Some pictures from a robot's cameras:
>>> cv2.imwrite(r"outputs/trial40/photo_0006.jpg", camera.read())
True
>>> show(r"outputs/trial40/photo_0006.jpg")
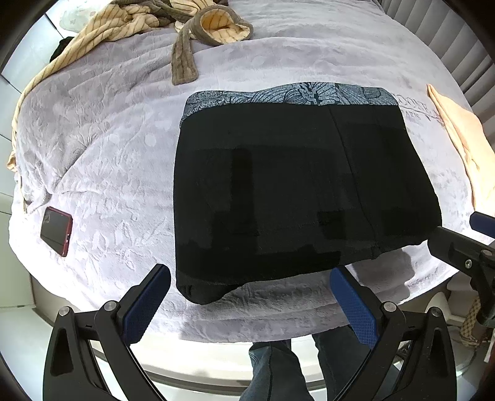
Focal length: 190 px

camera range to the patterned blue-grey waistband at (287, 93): 176 millimeters.
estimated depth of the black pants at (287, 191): 161 millimeters.
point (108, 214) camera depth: 213 millimeters.
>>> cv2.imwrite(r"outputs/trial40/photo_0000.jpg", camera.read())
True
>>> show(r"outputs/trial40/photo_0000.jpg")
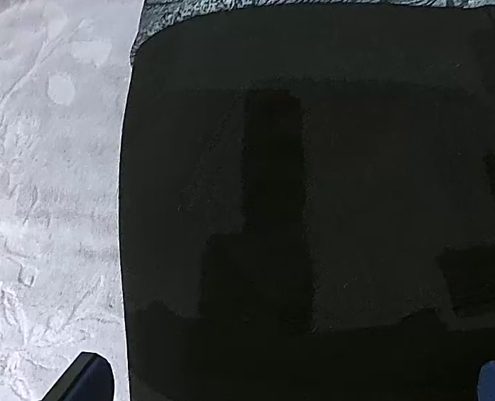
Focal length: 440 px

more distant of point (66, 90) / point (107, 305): Point (66, 90).
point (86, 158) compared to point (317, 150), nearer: Point (317, 150).
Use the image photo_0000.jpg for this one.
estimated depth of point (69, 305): 206 millimeters.
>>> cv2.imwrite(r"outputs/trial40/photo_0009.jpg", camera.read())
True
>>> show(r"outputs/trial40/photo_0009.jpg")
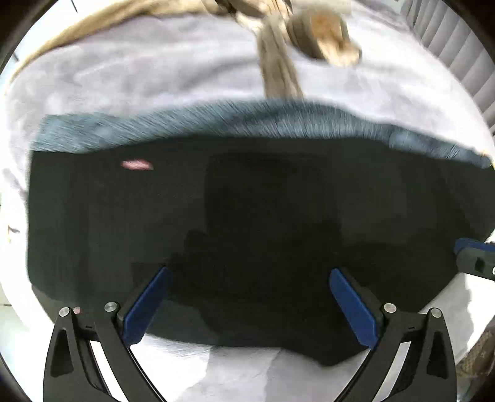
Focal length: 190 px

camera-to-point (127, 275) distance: 118 millimeters.
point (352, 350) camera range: 102 millimeters.
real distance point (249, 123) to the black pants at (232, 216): 71 millimeters.
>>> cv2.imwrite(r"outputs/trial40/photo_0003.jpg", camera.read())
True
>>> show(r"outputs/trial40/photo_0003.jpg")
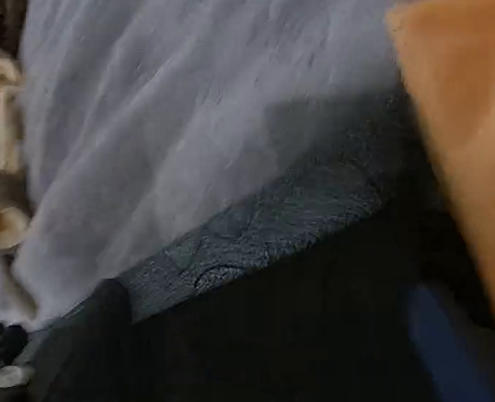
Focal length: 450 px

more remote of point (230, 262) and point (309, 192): Point (230, 262).
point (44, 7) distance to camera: 457 millimeters.
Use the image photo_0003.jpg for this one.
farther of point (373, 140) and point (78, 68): Point (78, 68).
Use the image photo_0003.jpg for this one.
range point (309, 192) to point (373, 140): 37 millimeters.
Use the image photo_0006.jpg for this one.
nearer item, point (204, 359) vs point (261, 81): Point (261, 81).
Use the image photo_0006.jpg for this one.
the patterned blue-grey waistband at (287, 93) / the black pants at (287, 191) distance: 111 millimeters.
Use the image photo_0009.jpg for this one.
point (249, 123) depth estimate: 134 millimeters.
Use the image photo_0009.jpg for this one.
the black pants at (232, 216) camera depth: 125 millimeters.
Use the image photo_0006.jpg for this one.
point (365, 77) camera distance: 239 millimeters.
